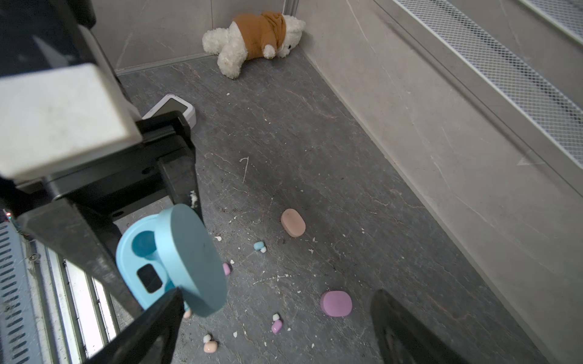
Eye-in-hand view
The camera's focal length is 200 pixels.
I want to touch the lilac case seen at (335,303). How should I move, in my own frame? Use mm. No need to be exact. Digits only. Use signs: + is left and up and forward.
-112, -281, 188

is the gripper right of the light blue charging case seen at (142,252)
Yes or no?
yes

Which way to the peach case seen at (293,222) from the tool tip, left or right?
right

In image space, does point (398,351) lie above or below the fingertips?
below

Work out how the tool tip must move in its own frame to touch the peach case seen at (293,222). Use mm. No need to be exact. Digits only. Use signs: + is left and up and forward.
-34, -181, 293

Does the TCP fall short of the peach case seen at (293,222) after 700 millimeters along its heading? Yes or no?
no

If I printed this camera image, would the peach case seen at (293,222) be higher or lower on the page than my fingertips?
higher

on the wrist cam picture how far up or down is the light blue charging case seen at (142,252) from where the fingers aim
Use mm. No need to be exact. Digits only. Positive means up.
2

